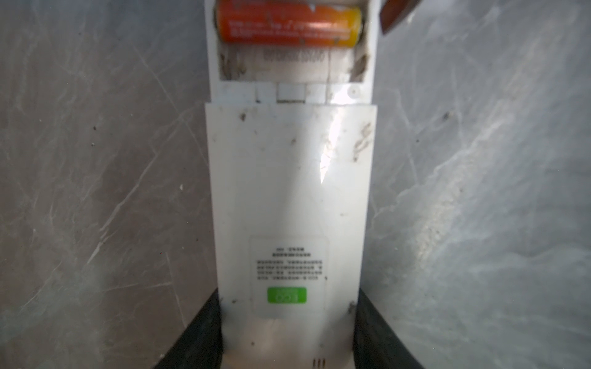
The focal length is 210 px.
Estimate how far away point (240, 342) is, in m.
0.083
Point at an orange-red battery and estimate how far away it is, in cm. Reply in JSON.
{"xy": [259, 22], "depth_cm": 6.2}
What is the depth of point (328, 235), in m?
0.074
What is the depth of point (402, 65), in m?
0.072
